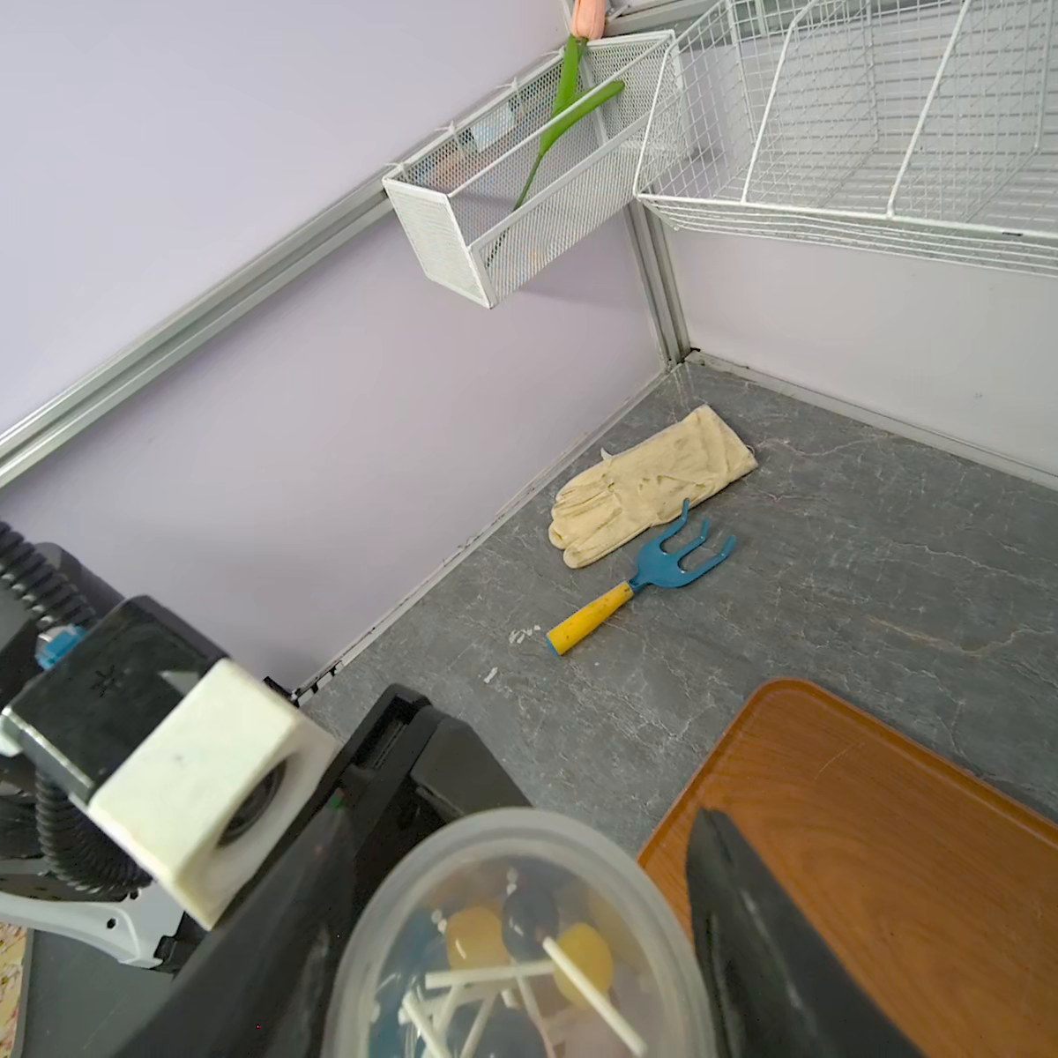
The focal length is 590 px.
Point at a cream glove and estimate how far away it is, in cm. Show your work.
Position in the image: (650, 487)
Edge pixels: (548, 535), (735, 433)
Span in pixels = sqrt((735 - 548)**2 + (535 - 433)**2) = 213 px
Real span ~ 24.7 cm
Depth = focal length * real span / span in pixels = 590 * 24.7 / 213 = 68.4 cm
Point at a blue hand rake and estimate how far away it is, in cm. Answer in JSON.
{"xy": [632, 584], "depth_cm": 62.9}
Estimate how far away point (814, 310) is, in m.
0.654
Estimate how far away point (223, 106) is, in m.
0.519
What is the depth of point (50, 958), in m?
0.630
